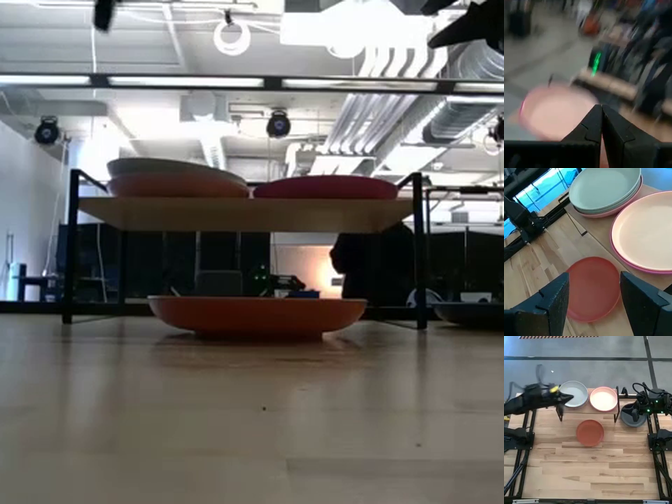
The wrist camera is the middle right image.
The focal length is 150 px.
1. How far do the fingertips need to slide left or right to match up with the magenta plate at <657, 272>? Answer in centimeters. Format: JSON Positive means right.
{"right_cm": 10.9}
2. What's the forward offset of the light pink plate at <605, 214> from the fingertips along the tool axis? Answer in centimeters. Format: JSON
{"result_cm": 27.5}
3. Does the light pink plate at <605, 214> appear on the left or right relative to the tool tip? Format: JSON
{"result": "right"}
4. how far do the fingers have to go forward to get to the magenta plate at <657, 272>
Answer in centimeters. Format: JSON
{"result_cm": 11.4}
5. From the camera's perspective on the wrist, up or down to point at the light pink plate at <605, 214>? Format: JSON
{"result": "up"}
